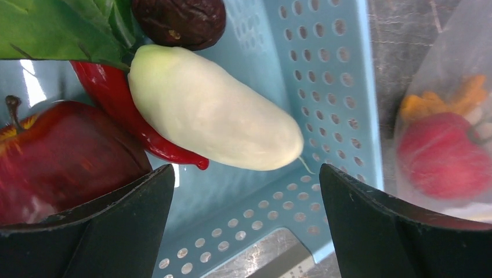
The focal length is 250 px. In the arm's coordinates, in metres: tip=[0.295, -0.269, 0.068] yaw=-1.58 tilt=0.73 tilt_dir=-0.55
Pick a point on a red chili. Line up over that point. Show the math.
Red chili: at (103, 78)
Going straight down, the gripper lands at: (239, 164)
Gap right in the image ≈ -0.070 m
Gap up in the image ≈ 0.054 m
Image right, in the arm's axes = (cos(yaw), sin(yaw)) = (cos(-1.58), sin(-1.58)) = (-0.009, -1.000)
Image up, in the arm's axes = (-sin(yaw), cos(yaw)) = (1.000, -0.009)
Move = gap right × image right + gap up × image up = -0.070 × (-0.009, -1.000) + 0.054 × (1.000, -0.009) = (0.055, 0.070) m
Target = tip + move = (0.295, -0.269) + (0.055, 0.070) = (0.350, -0.199) m
Length of the move = √(0.055² + 0.070²) = 0.089 m
Already lined up (within 0.02 m)? 0.089 ≥ 0.02, so no
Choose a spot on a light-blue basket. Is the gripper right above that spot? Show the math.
Light-blue basket: at (292, 47)
Going straight down, the gripper lands at: (239, 164)
Gap right in the image ≈ 0.047 m
Gap up in the image ≈ 0.072 m
Image right, in the arm's axes = (cos(yaw), sin(yaw)) = (cos(-1.58), sin(-1.58)) = (-0.009, -1.000)
Image up, in the arm's axes = (-sin(yaw), cos(yaw)) = (1.000, -0.009)
Move = gap right × image right + gap up × image up = 0.047 × (-0.009, -1.000) + 0.072 × (1.000, -0.009) = (0.072, -0.048) m
Target = tip + move = (0.295, -0.269) + (0.072, -0.048) = (0.367, -0.317) m
Length of the move = √(0.072² + (-0.048)²) = 0.087 m
Lined up (within 0.02 m)? 0.087 ≥ 0.02, so no
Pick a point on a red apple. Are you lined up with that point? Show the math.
Red apple: at (445, 162)
Going straight down, the gripper lands at: (239, 164)
Gap right in the image ≈ 0.187 m
Gap up in the image ≈ -0.021 m
Image right, in the arm's axes = (cos(yaw), sin(yaw)) = (cos(-1.58), sin(-1.58)) = (-0.009, -1.000)
Image up, in the arm's axes = (-sin(yaw), cos(yaw)) = (1.000, -0.009)
Move = gap right × image right + gap up × image up = 0.187 × (-0.009, -1.000) + (-0.021) × (1.000, -0.009) = (-0.023, -0.187) m
Target = tip + move = (0.295, -0.269) + (-0.023, -0.187) = (0.272, -0.456) m
Length of the move = √((-0.023)² + (-0.187)²) = 0.188 m
Lined up (within 0.02 m)? 0.188 ≥ 0.02, so no
